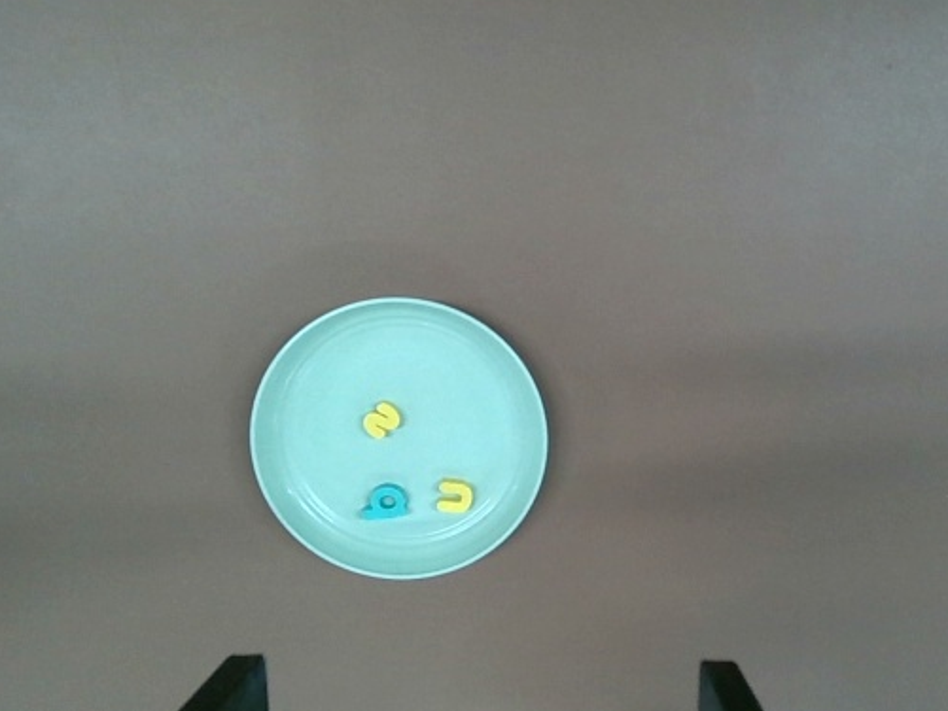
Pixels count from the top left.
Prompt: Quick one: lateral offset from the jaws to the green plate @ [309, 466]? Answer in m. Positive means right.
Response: -0.147

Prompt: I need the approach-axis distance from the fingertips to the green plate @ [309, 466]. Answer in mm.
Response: 351

